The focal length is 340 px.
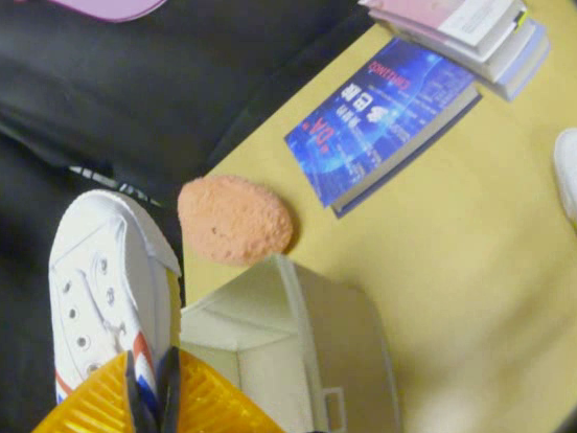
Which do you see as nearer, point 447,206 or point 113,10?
point 447,206

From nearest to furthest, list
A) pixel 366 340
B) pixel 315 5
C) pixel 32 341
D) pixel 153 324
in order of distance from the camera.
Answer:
pixel 153 324, pixel 366 340, pixel 32 341, pixel 315 5

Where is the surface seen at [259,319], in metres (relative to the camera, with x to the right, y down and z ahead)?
(-0.024, 0.118, 0.332)

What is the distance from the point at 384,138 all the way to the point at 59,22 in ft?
1.957

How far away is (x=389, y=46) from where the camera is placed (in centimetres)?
45.2

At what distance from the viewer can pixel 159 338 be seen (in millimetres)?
121

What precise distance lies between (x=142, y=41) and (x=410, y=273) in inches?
24.18

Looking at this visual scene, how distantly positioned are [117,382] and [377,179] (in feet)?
1.251

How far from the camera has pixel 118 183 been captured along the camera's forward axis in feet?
2.388

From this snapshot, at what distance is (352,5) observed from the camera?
572 mm

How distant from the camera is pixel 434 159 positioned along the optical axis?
38.4 centimetres

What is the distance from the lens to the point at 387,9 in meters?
0.393

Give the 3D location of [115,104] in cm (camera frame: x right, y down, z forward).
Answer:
(-33.2, -27.0, 59.7)

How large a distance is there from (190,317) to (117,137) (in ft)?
1.780

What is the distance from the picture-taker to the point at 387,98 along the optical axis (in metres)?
0.420

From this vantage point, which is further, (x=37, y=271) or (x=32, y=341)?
(x=37, y=271)

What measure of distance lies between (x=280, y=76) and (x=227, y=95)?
0.411 ft

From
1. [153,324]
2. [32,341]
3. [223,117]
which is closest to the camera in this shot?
[153,324]

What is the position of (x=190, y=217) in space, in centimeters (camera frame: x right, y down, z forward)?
(-13.7, 0.1, 47.0)

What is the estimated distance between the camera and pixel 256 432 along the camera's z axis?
0.272 feet

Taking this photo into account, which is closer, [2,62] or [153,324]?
[153,324]

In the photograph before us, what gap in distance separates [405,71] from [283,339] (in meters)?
0.423

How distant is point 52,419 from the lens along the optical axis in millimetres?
67
